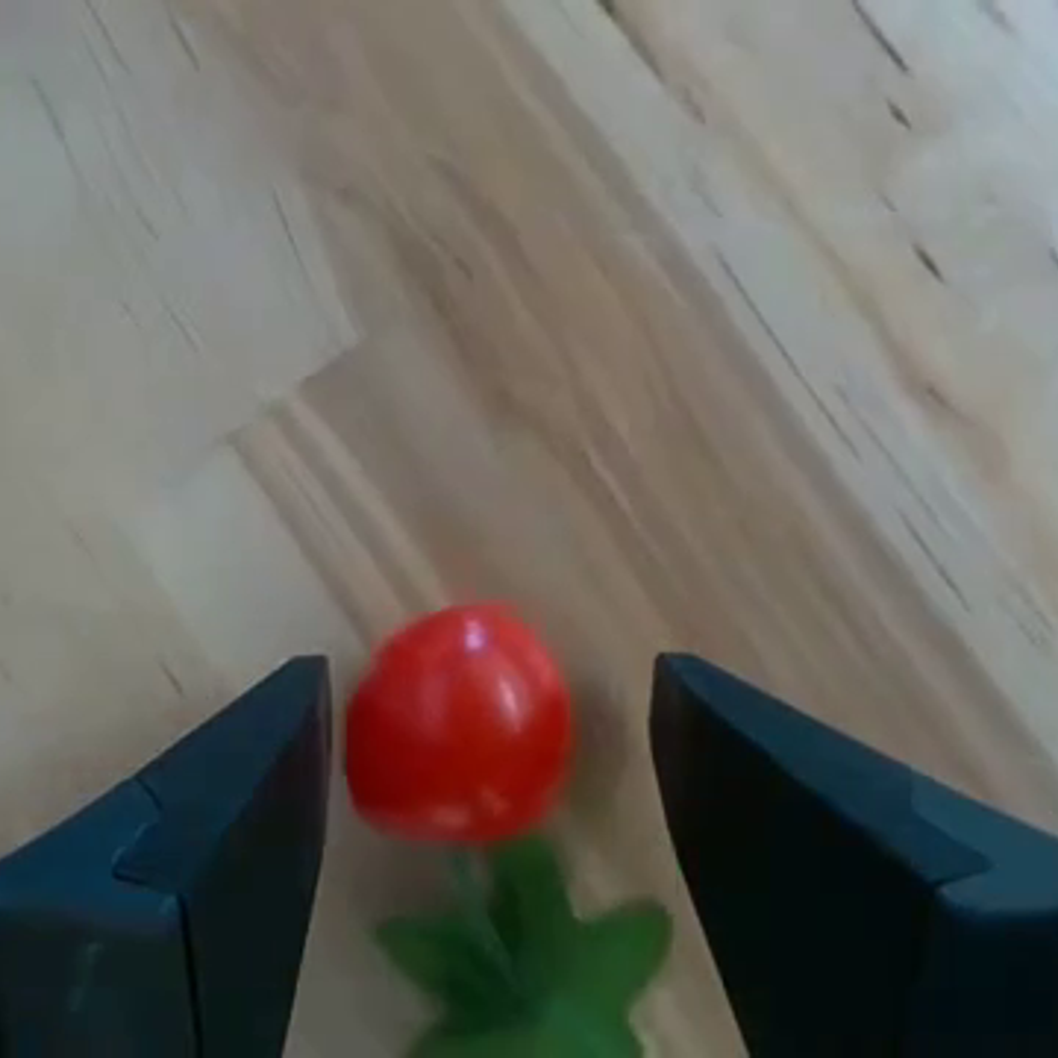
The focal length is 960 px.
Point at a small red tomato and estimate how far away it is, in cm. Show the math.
Position in the image: (456, 765)
Edge pixels: (458, 606), (458, 841)
Span in pixels = 841 - 606 = 235 px
Real span: about 2.6 cm
Distance = focal length * real span / span in pixels = 960 * 2.6 / 235 = 10.6 cm
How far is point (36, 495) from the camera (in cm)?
12.1
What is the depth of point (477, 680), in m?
0.10
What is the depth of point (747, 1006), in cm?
8.3
